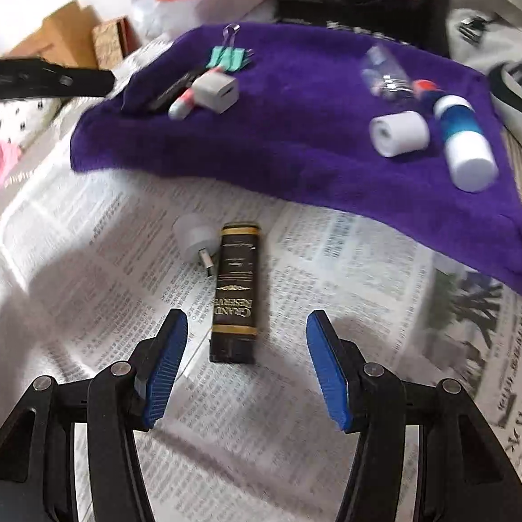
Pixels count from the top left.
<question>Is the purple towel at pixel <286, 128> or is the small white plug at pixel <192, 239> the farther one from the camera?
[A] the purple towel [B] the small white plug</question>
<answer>A</answer>
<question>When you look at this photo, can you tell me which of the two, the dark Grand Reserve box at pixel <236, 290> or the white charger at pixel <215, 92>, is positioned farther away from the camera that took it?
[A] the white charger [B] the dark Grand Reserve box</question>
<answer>A</answer>
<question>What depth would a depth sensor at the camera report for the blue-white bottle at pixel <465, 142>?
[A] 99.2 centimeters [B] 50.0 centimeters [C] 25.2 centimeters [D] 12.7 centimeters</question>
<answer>D</answer>
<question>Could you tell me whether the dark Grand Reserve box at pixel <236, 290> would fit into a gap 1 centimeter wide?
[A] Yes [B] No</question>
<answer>B</answer>
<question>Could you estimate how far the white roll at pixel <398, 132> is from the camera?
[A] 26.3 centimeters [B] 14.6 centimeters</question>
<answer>B</answer>
